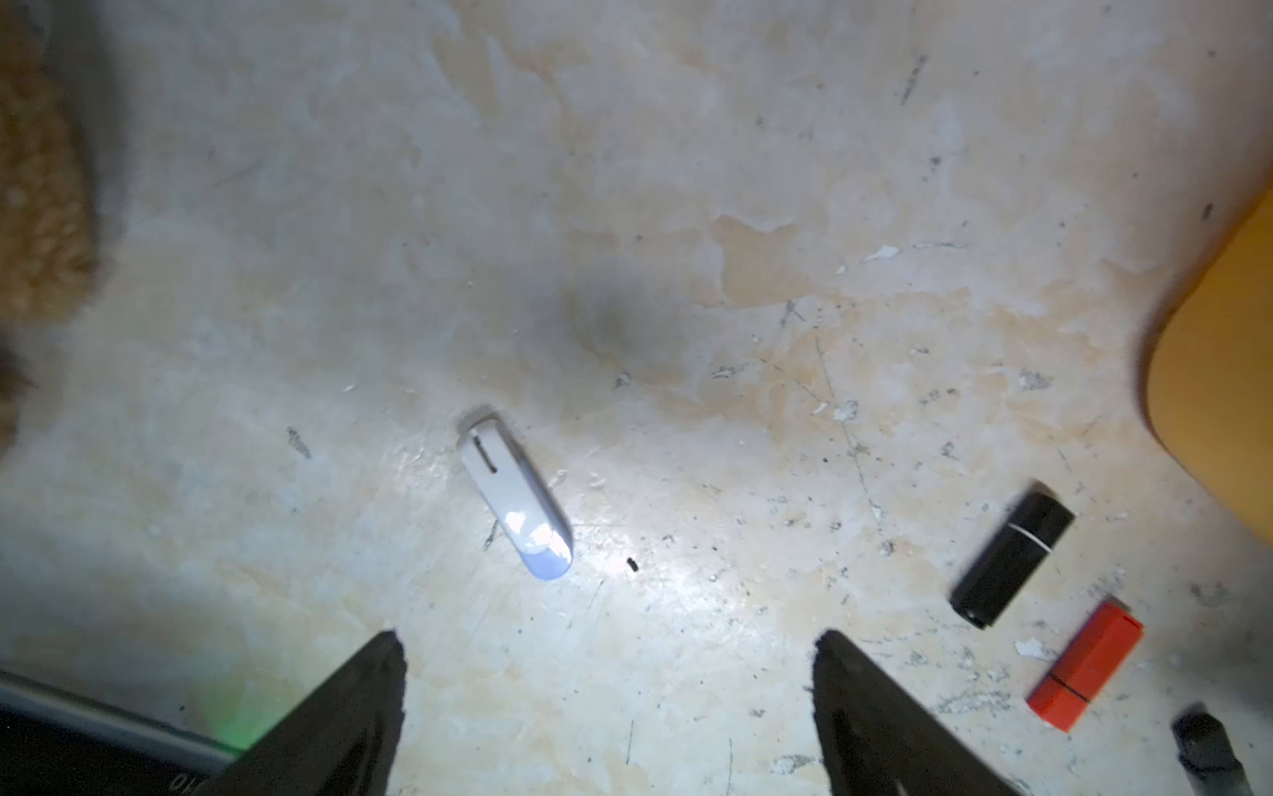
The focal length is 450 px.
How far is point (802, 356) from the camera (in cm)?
16.6
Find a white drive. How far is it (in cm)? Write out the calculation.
Position in the image: (516, 491)
Edge pixels: (473, 425), (564, 573)
Apparent span = √((564 - 473)² + (573 - 425)²) = 174 px
True span ≈ 6.0 cm
Depth = focal length × true span / apparent span = 450 × 6.0 / 174 = 15.5 cm
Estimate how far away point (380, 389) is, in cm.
15.5
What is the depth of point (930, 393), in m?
0.172
